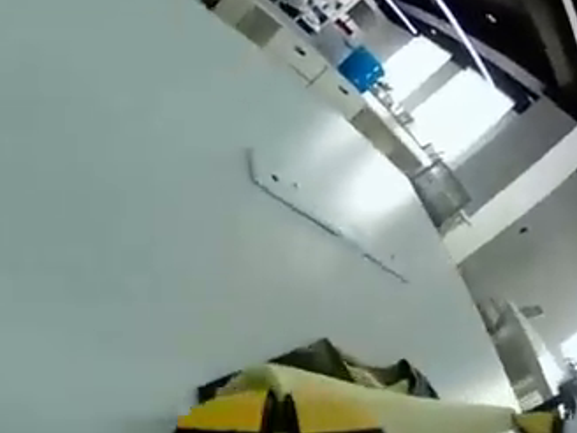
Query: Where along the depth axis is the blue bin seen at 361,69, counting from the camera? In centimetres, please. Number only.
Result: 252.9
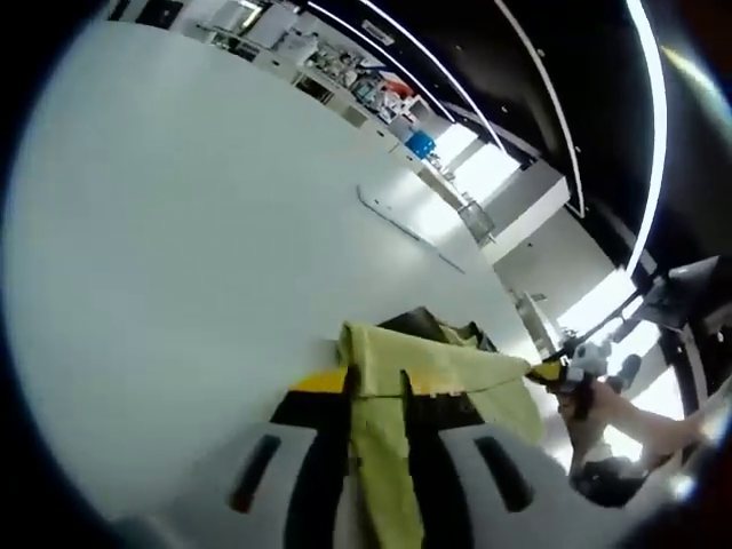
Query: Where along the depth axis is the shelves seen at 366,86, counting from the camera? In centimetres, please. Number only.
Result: 453.9
